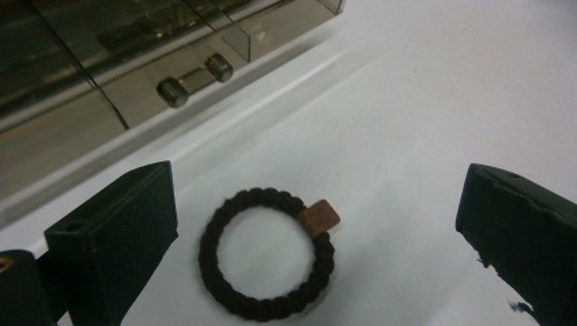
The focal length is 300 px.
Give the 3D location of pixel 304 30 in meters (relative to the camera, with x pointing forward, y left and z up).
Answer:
(0.180, -0.010, 0.081)

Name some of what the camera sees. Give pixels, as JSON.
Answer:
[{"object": "braided black hair tie", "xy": [267, 253]}]

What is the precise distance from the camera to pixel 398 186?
0.504ft

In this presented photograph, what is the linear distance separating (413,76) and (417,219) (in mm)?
105

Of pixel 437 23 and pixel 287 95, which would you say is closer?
pixel 287 95

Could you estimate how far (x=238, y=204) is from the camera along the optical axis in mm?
141

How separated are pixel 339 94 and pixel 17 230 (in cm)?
18.0

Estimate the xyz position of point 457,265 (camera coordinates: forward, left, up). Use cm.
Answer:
(13.4, -7.8, -4.7)

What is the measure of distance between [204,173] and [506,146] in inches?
6.87

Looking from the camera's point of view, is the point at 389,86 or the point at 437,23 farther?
the point at 437,23

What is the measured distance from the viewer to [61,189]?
5.63 inches

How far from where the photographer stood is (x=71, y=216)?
0.205 ft

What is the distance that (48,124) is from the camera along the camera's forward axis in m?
0.10

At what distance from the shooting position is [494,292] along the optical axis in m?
0.13

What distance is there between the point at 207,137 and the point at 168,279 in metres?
0.07

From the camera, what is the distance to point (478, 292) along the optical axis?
5.04 inches

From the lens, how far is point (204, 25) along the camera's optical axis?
0.713 feet

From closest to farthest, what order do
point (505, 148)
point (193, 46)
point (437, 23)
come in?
point (193, 46), point (505, 148), point (437, 23)
